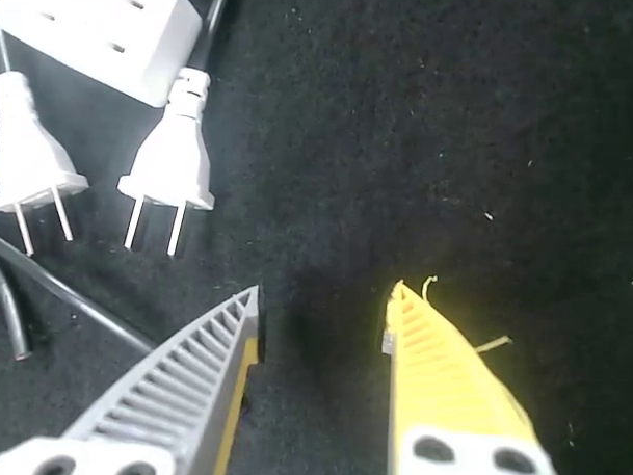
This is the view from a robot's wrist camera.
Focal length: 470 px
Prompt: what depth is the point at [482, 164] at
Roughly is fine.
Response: I'd estimate 5 in.

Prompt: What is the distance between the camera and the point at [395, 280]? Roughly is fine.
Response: It's roughly 5 in from the lens.

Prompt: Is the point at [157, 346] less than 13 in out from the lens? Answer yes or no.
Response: Yes.

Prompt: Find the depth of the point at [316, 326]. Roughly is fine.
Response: I'd say 5 in.

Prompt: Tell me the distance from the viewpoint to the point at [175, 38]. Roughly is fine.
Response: The point at [175, 38] sits about 5 in away.

